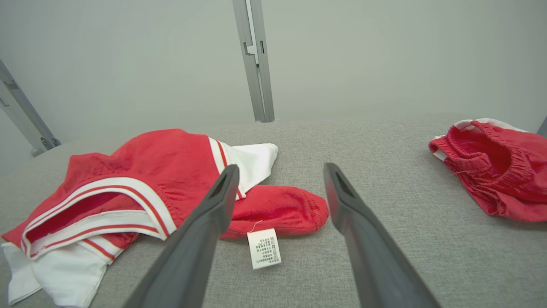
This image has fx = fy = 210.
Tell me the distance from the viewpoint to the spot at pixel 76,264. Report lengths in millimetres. It's about 201 mm away.
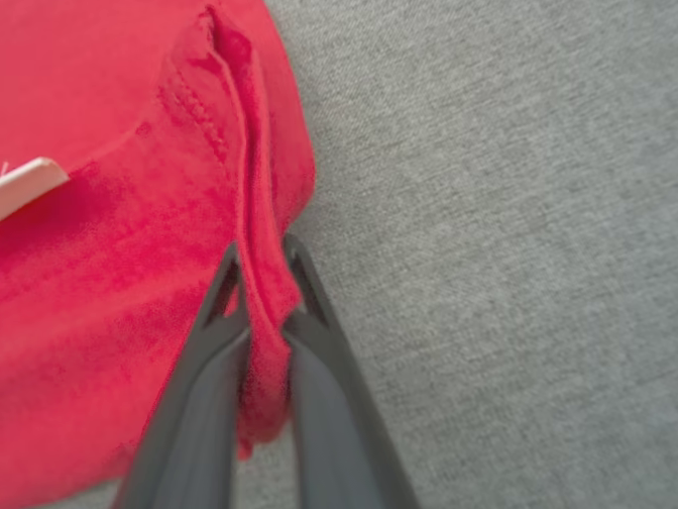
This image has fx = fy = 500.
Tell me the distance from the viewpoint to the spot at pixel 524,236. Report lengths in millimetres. It's about 118 mm away.
